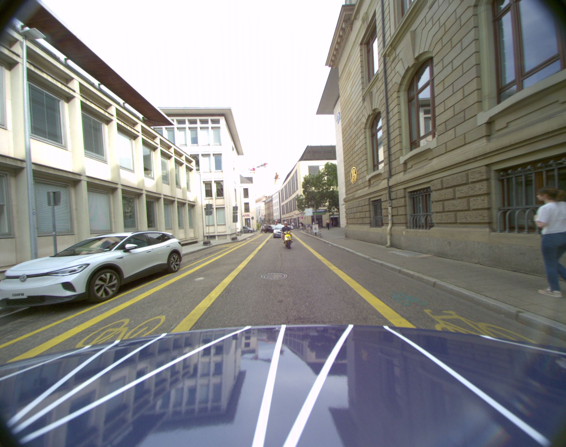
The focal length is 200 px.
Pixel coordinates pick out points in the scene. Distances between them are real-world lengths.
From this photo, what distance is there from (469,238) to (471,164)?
210 centimetres

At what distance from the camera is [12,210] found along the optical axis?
685cm

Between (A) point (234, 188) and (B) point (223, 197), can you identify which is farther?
(A) point (234, 188)

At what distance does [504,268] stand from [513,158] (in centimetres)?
259

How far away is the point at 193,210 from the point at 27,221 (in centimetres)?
1387

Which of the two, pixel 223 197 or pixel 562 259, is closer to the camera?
pixel 562 259

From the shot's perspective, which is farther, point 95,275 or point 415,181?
point 415,181

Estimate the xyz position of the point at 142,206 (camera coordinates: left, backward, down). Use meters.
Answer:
(9.12, -12.79, -1.23)

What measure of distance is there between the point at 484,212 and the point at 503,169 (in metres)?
1.11

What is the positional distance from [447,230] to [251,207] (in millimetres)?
46883

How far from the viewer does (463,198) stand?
5921 millimetres

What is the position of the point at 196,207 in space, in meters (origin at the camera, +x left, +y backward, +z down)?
(9.12, -20.67, -1.89)

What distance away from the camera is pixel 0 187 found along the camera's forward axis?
6.62 metres

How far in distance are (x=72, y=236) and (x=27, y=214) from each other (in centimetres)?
221

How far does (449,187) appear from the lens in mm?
6344

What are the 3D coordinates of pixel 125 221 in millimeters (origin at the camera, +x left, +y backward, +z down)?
(10210, -12829, -242)

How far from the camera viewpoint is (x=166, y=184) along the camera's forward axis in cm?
1626

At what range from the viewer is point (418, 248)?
7.94 m

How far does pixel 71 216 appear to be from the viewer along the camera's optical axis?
872 cm

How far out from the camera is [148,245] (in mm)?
6456

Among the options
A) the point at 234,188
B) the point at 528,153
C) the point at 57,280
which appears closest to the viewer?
the point at 57,280

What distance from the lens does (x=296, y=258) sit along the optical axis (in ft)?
31.3

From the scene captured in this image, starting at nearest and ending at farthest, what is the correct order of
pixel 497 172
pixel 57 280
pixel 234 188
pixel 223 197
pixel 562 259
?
pixel 562 259
pixel 57 280
pixel 497 172
pixel 223 197
pixel 234 188
